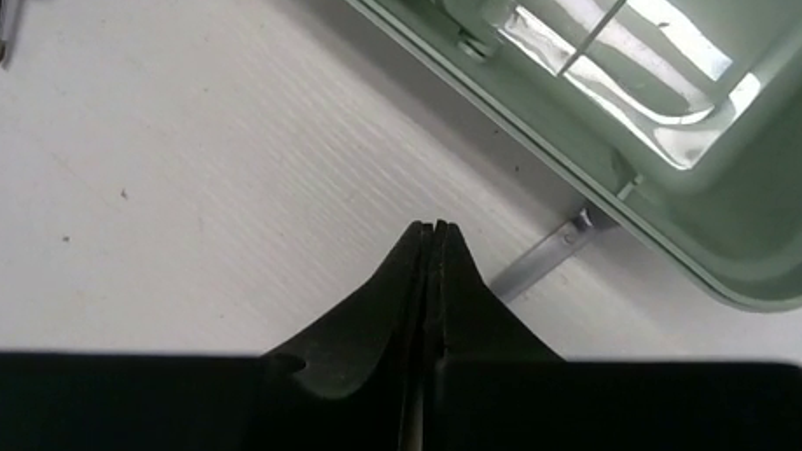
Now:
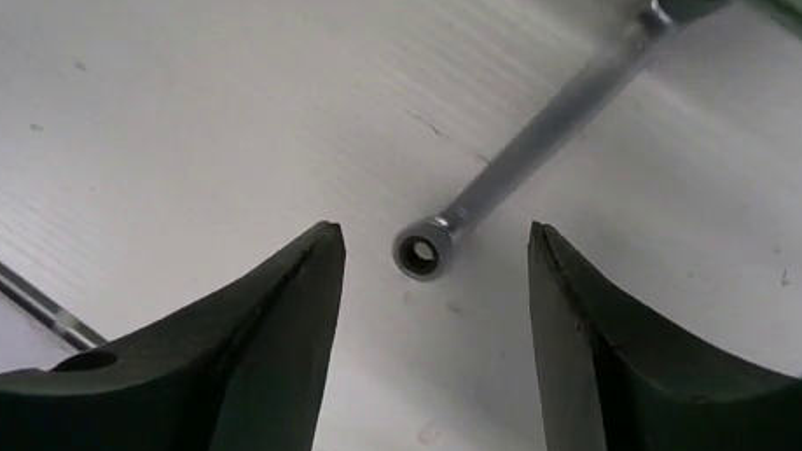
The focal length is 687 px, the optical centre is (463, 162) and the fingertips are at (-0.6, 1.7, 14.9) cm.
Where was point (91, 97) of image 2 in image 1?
[128, 221]
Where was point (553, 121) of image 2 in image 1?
[504, 283]
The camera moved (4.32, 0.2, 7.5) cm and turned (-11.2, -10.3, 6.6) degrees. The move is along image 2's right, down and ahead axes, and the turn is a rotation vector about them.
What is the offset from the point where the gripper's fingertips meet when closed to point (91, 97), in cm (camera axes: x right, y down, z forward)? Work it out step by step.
In image 1: (128, 221)
Lens distortion: small
With the camera's turn undone = (128, 221) rotated by (11.2, 10.3, -6.6) degrees = (271, 116)
Parallax in x = 271 − 91 = 180 px
Pixels from centre = 271 − 463 = -192 px
Depth = (focal length × move right − pixels from centre × move ahead) / parallax = (687 × 4.32 − (-192) × 7.5) / 180 = (2967.84 − (-1440)) / 180 = 4407.84 / 180 = 24.5 cm
Right of the camera ≈ -13.4 cm
Down from the camera ≈ -2.4 cm
Offset = (right, down, depth) − fingertips = (-13.4, -2.4, 24.5) − (-0.6, 1.7, 14.9) = (-12.8, -4.1, 9.6) cm
Between the fingers? no
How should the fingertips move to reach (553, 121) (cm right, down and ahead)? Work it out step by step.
In image 1: (504, 283)
Lens distortion: small
With the camera's turn undone = (504, 283) rotated by (11.2, 10.3, -6.6) degrees = (635, 136)
Parallax in x = 635 − 553 = 82 px
Pixels from centre = 635 − 463 = 172 px
Depth = (focal length × move right − pixels from centre × move ahead) / parallax = (687 × 4.32 − 172 × 7.5) / 82 = (2967.84 − 1290) / 82 = 1677.84 / 82 = 20.5 cm
Right of the camera = (x − centre x) × depth / focal length = (553 − 463) × 20.5 / 687 = 2.7 cm
Down from the camera = (y − centre y) × depth / focal length = (121 − 162) × 20.5 / 687 = -1.2 cm
Offset = (right, down, depth) − fingertips = (2.7, -1.2, 20.5) − (-0.6, 1.7, 14.9) = (3.3, -2.9, 5.6) cm
Between the fingers? no
